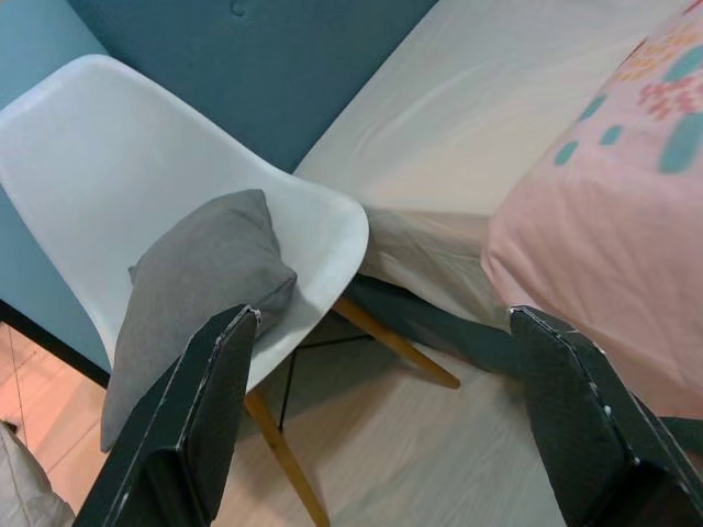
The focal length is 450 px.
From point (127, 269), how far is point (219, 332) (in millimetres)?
803

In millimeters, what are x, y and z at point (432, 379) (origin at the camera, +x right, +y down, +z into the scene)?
(165, 240, 923)

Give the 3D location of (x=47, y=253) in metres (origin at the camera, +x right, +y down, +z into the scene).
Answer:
(-0.502, -0.014, 0.752)

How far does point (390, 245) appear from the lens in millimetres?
731

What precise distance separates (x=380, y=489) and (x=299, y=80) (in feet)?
2.656

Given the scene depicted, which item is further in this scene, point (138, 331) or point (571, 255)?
point (138, 331)

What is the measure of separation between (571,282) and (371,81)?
82.2 centimetres

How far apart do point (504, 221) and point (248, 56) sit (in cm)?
68.2

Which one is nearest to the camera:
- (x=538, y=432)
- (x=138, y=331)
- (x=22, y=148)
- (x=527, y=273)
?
(x=538, y=432)

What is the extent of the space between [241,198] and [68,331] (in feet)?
1.315

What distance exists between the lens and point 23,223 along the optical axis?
758mm

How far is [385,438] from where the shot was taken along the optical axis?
885 mm

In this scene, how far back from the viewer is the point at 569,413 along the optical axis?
0.082m

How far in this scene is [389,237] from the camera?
0.719 meters

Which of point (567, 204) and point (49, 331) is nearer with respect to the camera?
point (567, 204)

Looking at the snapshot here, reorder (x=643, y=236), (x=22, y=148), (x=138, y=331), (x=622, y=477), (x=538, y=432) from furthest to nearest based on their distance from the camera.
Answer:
1. (x=22, y=148)
2. (x=138, y=331)
3. (x=643, y=236)
4. (x=538, y=432)
5. (x=622, y=477)

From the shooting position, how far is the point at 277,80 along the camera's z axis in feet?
2.966

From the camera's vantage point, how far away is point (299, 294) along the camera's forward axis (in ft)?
2.041

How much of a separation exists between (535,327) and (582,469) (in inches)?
1.20

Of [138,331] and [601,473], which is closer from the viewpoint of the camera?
[601,473]

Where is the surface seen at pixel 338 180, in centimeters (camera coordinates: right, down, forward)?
(-2.2, -14.5, 81.2)

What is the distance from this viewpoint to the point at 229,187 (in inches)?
33.38

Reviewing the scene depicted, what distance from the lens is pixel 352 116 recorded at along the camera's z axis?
95.6 centimetres
